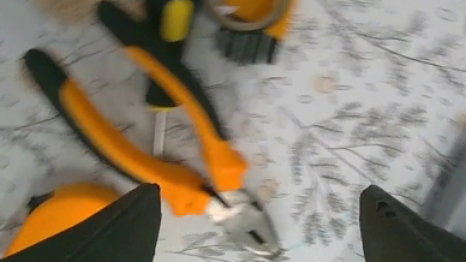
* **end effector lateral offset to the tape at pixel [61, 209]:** 9.2 cm left
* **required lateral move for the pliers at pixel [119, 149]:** left
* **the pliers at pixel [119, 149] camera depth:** 20.6 cm
